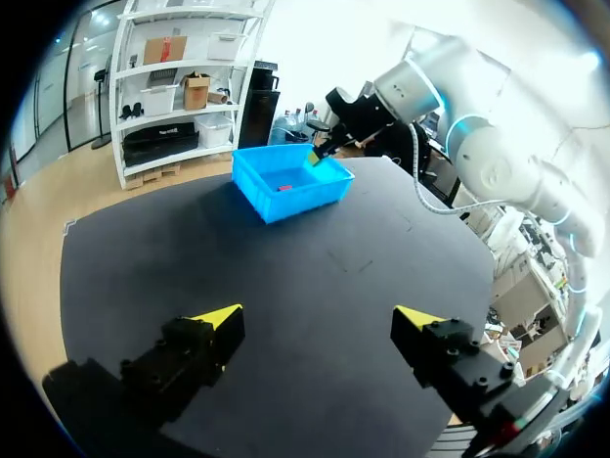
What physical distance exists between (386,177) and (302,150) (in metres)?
0.365

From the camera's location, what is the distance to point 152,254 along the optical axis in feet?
0.845

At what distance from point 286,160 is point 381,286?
0.369 metres

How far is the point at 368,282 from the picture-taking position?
33.8cm

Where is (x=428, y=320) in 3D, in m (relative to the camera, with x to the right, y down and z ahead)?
(0.060, 0.045, 0.080)

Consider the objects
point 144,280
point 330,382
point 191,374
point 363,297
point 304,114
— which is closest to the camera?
point 191,374

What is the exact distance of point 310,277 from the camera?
1.036 feet

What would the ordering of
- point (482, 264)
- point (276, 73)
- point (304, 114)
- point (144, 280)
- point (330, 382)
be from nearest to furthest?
point (330, 382), point (144, 280), point (482, 264), point (276, 73), point (304, 114)

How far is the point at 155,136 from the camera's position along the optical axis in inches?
49.15

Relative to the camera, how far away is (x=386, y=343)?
0.852ft

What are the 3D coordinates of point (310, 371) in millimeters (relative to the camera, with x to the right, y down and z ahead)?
(4, 177, 212)

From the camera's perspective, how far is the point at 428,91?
206 mm

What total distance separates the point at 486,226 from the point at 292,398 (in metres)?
3.195

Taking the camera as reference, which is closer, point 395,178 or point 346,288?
point 346,288

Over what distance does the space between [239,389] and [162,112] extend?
1.670m

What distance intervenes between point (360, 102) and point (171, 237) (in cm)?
38.2

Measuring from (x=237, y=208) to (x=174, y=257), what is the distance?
0.154 meters

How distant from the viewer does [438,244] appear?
0.496 meters

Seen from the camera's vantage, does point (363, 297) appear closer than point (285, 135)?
Yes

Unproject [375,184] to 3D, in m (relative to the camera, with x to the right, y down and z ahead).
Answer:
(0.226, -0.144, 0.625)

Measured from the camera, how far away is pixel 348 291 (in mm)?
314

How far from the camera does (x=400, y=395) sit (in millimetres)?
198

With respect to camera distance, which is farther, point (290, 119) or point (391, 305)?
point (290, 119)
